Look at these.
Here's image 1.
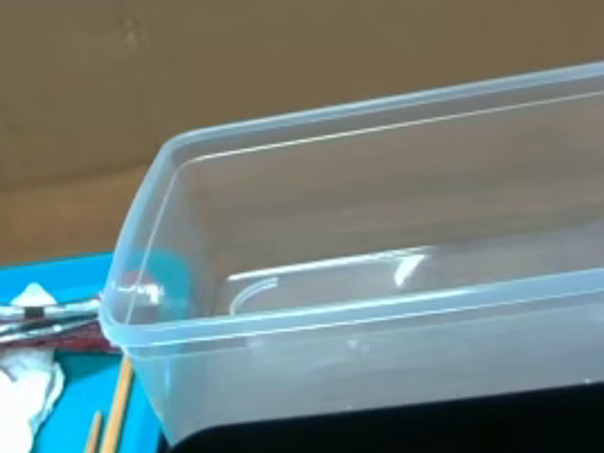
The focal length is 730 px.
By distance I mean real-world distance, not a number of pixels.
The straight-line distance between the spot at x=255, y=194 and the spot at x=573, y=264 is 18.2 cm.
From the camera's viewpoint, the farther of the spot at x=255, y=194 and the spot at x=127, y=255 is the spot at x=255, y=194.
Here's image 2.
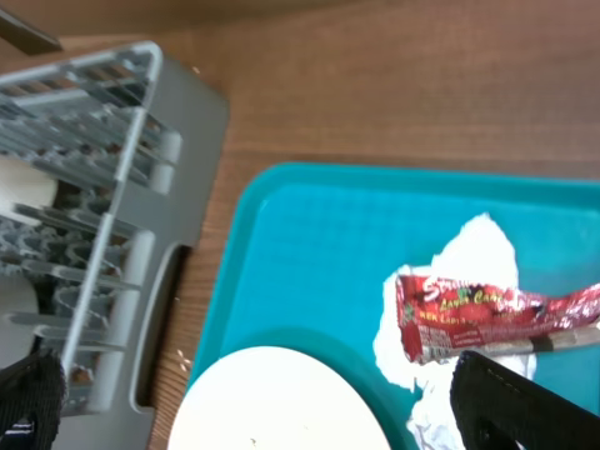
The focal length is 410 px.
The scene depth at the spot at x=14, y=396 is 7.1 cm.
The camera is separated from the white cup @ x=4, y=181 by 39.4 cm.
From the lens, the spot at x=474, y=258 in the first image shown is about 43.7 cm away.
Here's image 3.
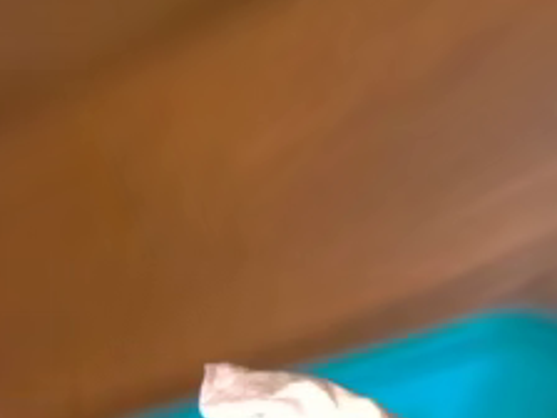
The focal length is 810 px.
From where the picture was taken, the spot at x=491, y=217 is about 31.3 cm away.
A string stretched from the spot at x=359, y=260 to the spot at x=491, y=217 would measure 5.8 cm.
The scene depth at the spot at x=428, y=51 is 33.6 cm.
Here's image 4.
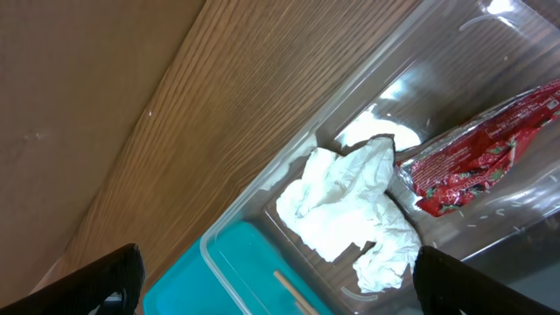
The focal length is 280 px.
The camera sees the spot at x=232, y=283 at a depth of 37.6 cm.
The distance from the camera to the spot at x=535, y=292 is 23.2 cm.
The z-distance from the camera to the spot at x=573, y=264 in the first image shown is 41.5 cm.
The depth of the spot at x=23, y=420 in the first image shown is 35.7 cm.
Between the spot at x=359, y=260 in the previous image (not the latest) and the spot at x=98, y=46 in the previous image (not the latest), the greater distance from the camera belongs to the spot at x=98, y=46 in the previous image (not the latest).
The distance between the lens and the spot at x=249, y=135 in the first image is 41.2 cm.
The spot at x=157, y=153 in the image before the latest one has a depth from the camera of 39.0 cm.
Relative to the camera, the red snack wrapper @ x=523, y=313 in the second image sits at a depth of 24.8 cm.
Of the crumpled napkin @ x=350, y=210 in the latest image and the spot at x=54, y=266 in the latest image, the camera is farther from the spot at x=54, y=266 in the latest image.
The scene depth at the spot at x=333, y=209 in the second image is 34.4 cm.
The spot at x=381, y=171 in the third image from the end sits 32.0 cm from the camera.
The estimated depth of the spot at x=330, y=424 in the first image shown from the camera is 28.7 cm.
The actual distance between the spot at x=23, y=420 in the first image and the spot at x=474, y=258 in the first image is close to 26.1 cm.
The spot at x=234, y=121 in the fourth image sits 32.4 cm from the camera.
